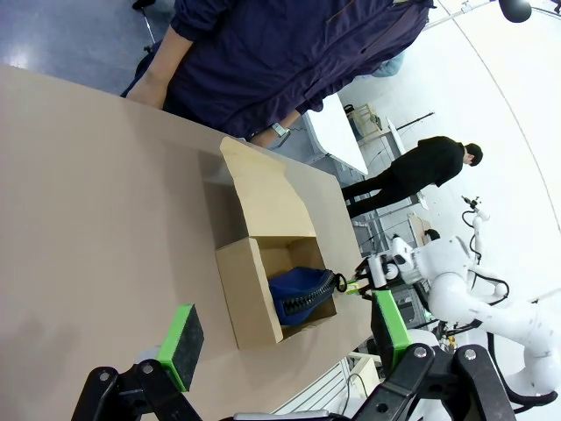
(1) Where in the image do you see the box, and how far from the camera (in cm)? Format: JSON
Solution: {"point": [251, 293], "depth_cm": 51.3}
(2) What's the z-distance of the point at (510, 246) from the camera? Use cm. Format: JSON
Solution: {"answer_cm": 320.4}
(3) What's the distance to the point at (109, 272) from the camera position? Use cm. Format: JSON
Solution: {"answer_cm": 38.0}
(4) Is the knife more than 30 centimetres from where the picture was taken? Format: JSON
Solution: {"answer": null}
